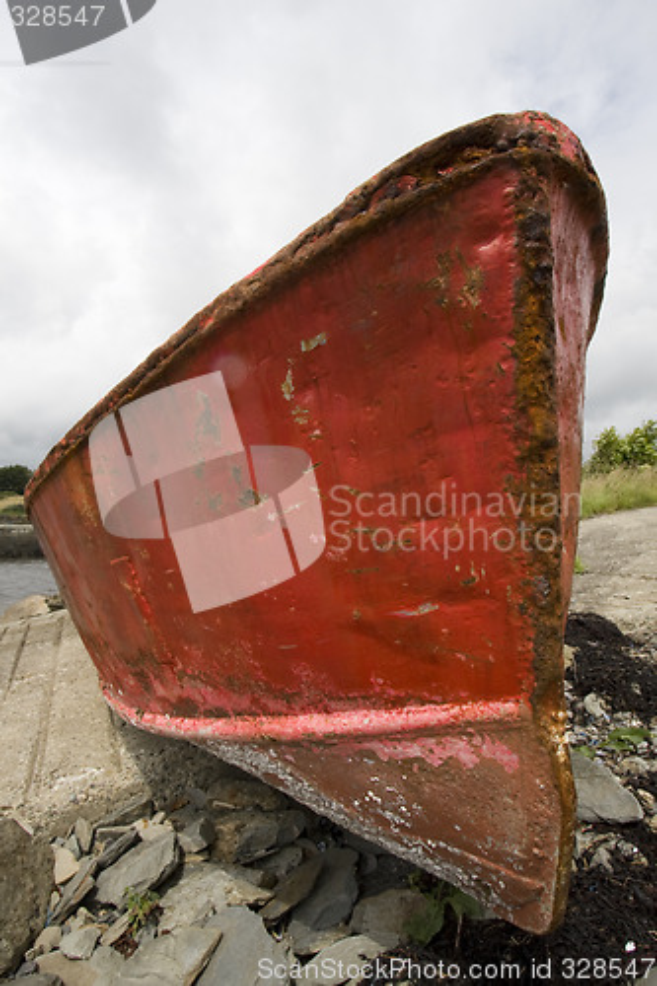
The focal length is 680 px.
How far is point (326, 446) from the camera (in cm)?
118.8
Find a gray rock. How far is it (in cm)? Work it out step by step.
Location: (206, 896)
Edges: (160, 906), (269, 890)
Span in the image = √((269 - 160)² + (906 - 890)²) = 110 px
Physical span ≈ 24.5 cm
Depth = focal length × physical span / span in the image = 680 × 24.5 / 110 = 151.5 cm
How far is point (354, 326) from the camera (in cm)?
112.1
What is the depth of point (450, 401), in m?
1.090
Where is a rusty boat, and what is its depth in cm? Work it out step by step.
Location: (365, 509)
Edges: (324, 811), (419, 148)
Span in the image = √((419 - 324)² + (811 - 148)²) = 670 px
Physical span ≈ 116.5 cm
Depth = focal length × physical span / span in the image = 680 × 116.5 / 670 = 118.2 cm
